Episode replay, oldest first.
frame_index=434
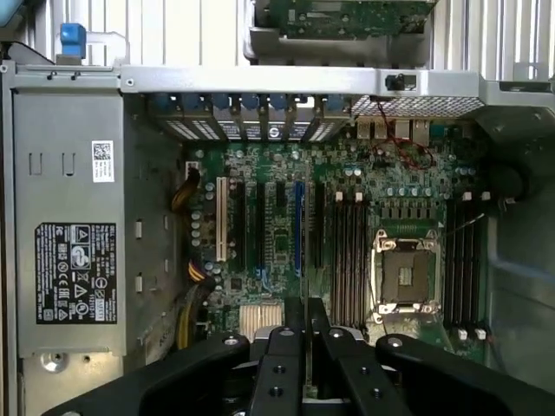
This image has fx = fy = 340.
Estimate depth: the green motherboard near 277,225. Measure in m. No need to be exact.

About 0.37 meters.

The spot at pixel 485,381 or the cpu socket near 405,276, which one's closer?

The spot at pixel 485,381.

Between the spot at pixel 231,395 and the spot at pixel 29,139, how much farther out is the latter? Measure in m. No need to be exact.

About 0.11 meters.

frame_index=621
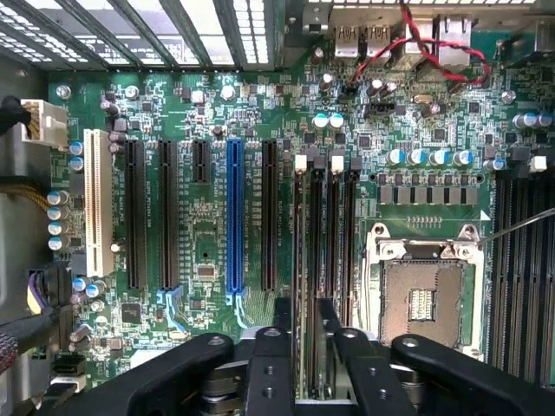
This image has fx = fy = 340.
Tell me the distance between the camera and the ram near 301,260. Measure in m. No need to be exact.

About 0.21 meters.

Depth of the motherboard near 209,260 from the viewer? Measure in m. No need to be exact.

About 0.21 meters.

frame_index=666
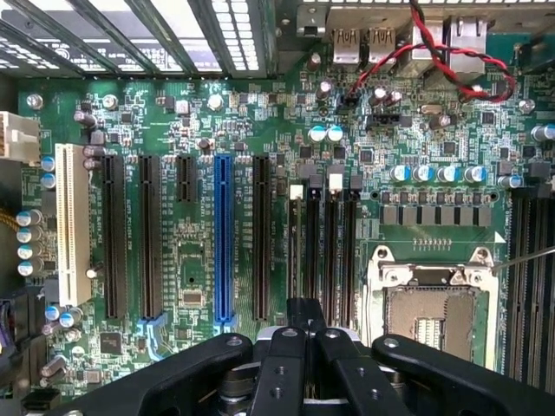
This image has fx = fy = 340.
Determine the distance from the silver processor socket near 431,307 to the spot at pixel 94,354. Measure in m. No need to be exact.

About 0.20 meters.

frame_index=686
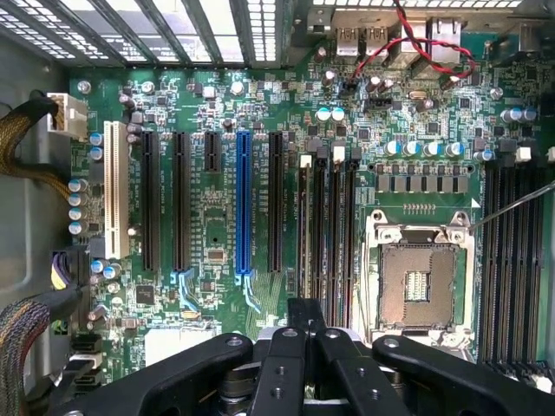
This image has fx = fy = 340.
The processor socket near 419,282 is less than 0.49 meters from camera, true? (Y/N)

Y.

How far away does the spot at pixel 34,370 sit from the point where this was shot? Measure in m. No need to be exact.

About 0.21 meters.

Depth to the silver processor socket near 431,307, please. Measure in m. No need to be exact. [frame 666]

About 0.19 meters.

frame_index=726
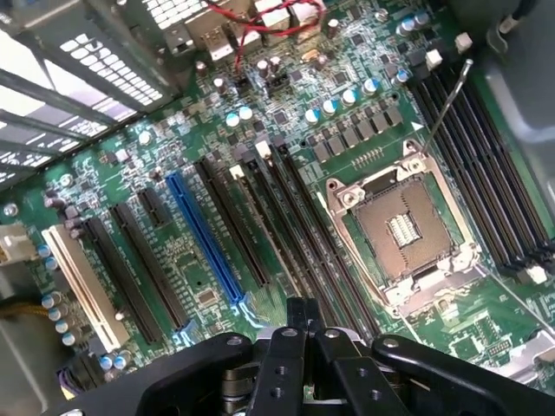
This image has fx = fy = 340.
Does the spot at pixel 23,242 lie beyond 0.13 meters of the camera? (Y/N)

Y.

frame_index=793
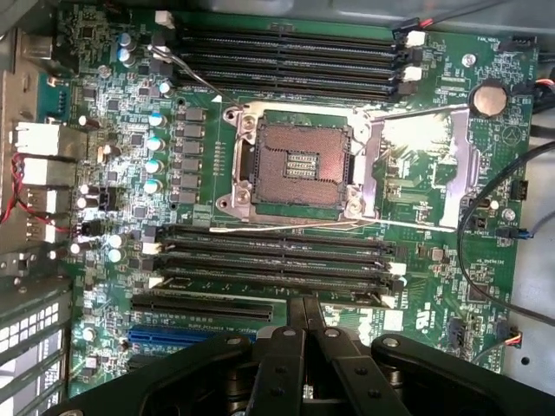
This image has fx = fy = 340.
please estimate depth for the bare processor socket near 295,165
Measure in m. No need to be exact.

About 0.21 meters.

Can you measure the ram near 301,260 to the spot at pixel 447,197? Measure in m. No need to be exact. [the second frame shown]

About 0.10 meters.

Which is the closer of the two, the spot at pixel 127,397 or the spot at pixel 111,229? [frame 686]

The spot at pixel 127,397.

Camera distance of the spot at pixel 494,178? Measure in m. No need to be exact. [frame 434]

About 0.36 meters.

